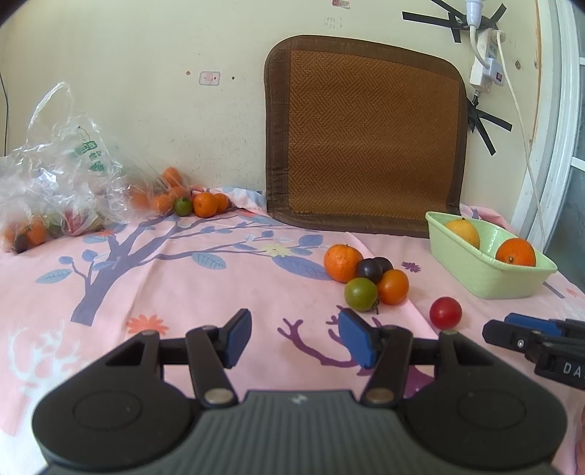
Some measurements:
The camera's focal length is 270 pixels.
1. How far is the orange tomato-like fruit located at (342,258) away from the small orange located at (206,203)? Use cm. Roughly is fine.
22 centimetres
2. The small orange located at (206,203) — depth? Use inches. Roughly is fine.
15 inches
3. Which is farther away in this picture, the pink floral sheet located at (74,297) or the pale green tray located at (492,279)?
the pale green tray
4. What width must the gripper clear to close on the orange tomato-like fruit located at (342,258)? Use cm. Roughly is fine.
3 centimetres
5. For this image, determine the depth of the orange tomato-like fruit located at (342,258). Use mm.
248 millimetres
